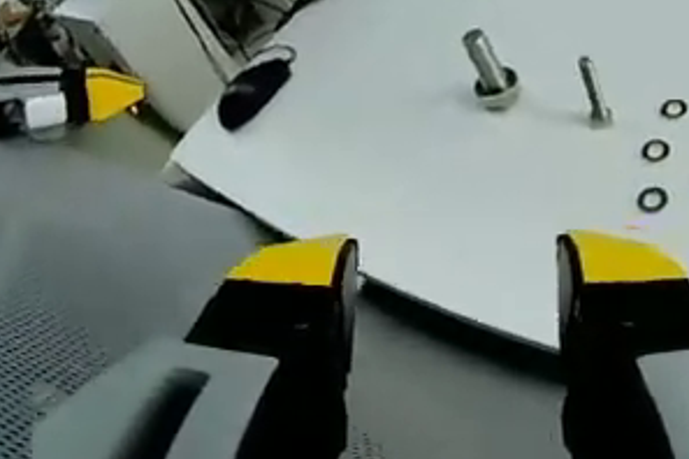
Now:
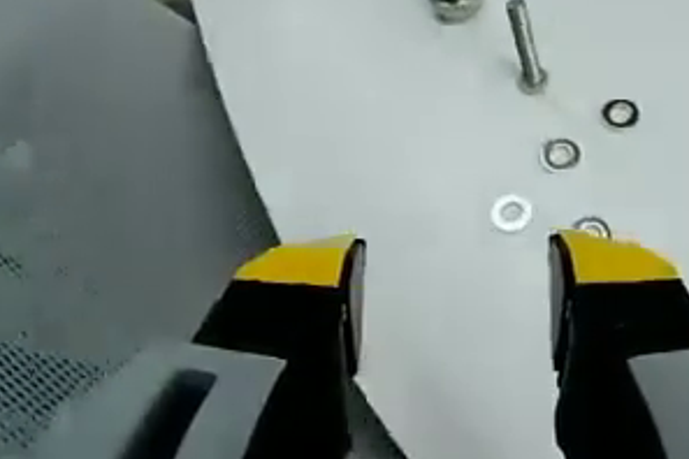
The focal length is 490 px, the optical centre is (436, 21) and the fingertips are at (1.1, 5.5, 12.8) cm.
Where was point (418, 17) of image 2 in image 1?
[466, 117]
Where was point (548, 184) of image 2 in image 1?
[658, 173]
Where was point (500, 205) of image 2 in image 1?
[637, 199]
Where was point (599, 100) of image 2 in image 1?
[658, 108]
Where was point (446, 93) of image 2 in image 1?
[529, 162]
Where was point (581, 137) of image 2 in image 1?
[662, 135]
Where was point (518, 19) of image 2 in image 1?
[588, 74]
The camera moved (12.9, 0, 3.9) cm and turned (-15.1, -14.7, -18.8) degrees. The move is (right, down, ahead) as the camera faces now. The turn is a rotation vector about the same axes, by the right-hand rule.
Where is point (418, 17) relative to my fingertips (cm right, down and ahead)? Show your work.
Match in image 1: (466, 117)
Lens distortion: small
Corrected for the turn = (466, 117) rotated by (15.1, 14.7, 18.8) degrees = (581, 15)
Parallax in x = 581 - 418 = 163 px
Pixels from centre = 581 - 436 = 145 px
Depth = (focal length · move right - pixels from centre · move ahead) / parallax = (490 · 12.9 - 145 · 3.9) / 163 = (6321 - 565.5) / 163 = 5755.5 / 163 = 35.3 cm
Right of the camera = (x - centre x) · depth / focal length = (418 - 436) · 35.3 / 490 = -1.3 cm
Down from the camera = (y - centre y) · depth / focal length = (17 - 21) · 35.3 / 490 = -0.3 cm
Offset = (right, down, depth) - fingertips = (-1.3, -0.3, 35.3) - (1.1, 5.5, 12.8) = (-2.4, -5.8, 22.5) cm
Would closing now pinch that exact spot? no
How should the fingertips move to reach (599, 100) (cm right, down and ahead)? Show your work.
Match in image 1: (658, 108)
Lens distortion: large, but it has little effect on this depth
Corrected for the turn = (658, 108) rotated by (15.1, 14.7, 18.8) degrees = (794, 80)
Parallax in x = 794 - 599 = 195 px
Pixels from centre = 794 - 436 = 358 px
Depth = (focal length · move right - pixels from centre · move ahead) / parallax = (490 · 12.9 - 358 · 3.9) / 195 = (6321 - 1396.2) / 195 = 4924.8 / 195 = 25.3 cm
Right of the camera ≈ 8.8 cm
Down from the camera ≈ 4.3 cm
Offset = (right, down, depth) - fingertips = (8.8, 4.3, 25.3) - (1.1, 5.5, 12.8) = (7.7, -1.2, 12.5) cm
Would closing now pinch that exact spot? no
